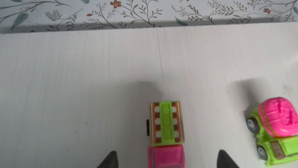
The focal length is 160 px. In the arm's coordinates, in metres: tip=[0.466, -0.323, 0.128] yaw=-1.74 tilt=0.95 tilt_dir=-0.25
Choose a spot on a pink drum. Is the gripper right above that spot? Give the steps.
Pink drum: pixel (276, 131)
Spot straight below the gripper: (163, 160)
Offset right in the picture: about 0.090 m
Offset up in the picture: about 0.017 m
Picture right, in the arm's axes = (cos(yaw), sin(yaw)) = (cos(-1.74), sin(-1.74)) = (-0.168, -0.986)
Picture up, in the arm's axes = (-sin(yaw), cos(yaw)) = (0.986, -0.168)
Move = offset right * picture right + offset up * picture up = 0.090 * (-0.168, -0.986) + 0.017 * (0.986, -0.168) = (0.002, -0.092) m
Goal = tip + move = (0.466, -0.323) + (0.002, -0.092) = (0.468, -0.415) m
Length of the move = sqrt(0.002^2 + (-0.092)^2) = 0.092 m
Lined up (within 0.02 m)? 0.092 >= 0.02, so no
